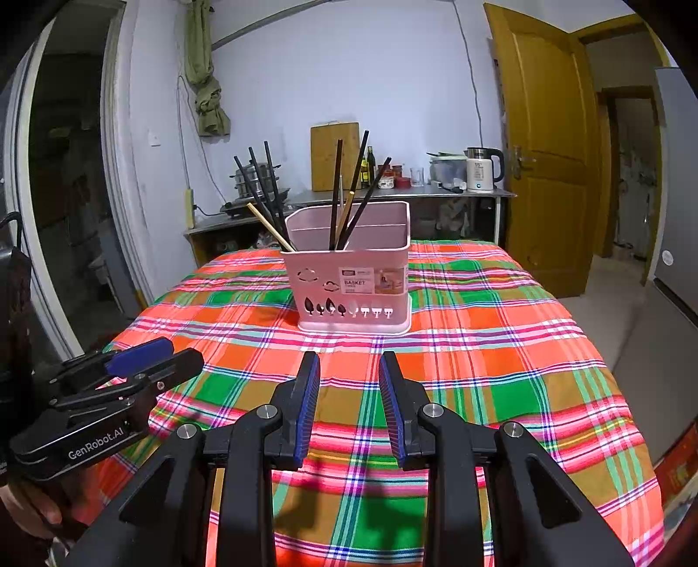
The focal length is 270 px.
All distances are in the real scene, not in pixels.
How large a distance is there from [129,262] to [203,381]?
1.35 metres

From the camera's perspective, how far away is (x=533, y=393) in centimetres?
19.2

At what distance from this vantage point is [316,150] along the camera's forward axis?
59.66 inches

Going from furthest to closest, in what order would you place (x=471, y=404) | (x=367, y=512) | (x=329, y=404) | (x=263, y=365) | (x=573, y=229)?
1. (x=573, y=229)
2. (x=263, y=365)
3. (x=329, y=404)
4. (x=471, y=404)
5. (x=367, y=512)

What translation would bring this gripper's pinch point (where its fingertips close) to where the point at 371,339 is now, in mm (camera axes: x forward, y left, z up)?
(181, -27, -18)

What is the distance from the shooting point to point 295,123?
4.788 feet

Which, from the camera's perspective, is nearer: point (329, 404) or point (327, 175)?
point (329, 404)

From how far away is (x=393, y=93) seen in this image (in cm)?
131.9

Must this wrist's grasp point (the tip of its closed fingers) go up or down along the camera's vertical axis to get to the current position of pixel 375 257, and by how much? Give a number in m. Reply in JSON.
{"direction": "up", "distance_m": 0.073}

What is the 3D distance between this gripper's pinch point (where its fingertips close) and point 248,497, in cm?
8.8

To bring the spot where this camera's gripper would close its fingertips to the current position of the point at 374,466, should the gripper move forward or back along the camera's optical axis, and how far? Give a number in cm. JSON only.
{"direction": "forward", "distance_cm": 4.2}

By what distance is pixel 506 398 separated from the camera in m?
0.20

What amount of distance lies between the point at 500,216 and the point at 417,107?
84.6 centimetres

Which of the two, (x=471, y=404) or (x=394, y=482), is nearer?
(x=394, y=482)

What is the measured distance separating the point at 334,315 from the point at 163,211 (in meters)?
1.34

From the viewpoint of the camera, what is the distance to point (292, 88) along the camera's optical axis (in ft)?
4.41

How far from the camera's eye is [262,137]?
4.948 ft

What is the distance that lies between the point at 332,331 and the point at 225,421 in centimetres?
17.0

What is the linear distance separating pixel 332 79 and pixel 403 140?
0.62 metres

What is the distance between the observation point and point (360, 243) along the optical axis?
317 millimetres

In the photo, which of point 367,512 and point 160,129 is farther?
point 160,129

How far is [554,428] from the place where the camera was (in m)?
0.16

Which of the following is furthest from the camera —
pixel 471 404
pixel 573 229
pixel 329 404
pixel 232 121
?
pixel 232 121

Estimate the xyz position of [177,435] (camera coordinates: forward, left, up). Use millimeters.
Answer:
(62, 52, -44)

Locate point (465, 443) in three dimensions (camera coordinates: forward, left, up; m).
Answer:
(0.061, -0.033, -0.042)

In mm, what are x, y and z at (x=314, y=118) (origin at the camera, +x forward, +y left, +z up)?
(1440, 208, 1104)

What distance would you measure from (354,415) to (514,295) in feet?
0.94
